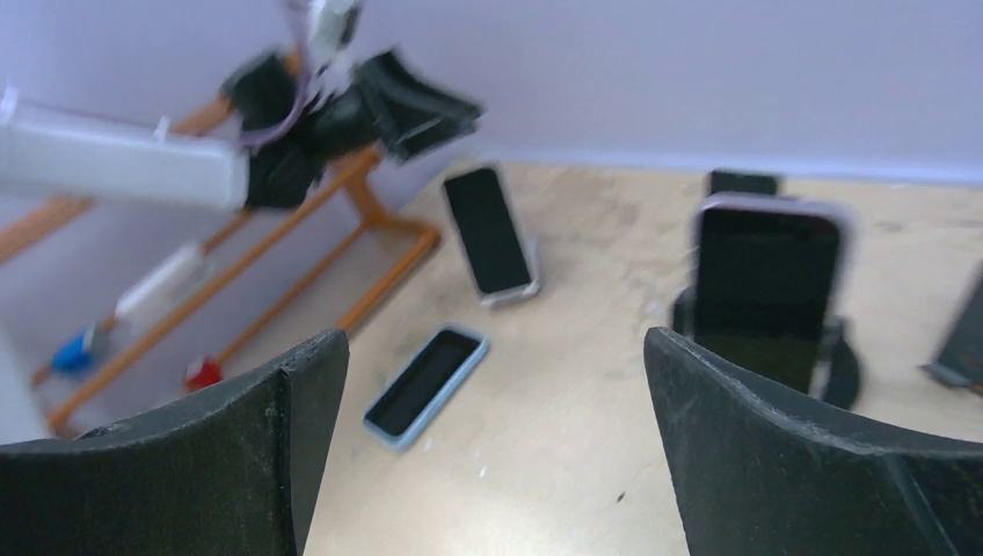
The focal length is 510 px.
The fingertips would draw level with the lavender phone @ (772, 240) after a forward move of 9.5 cm.
The distance from the fingertips to the black phone stand @ (840, 393) is 34.4 cm.
Compared with the jaws, the lavender phone @ (772, 240) is off to the right.
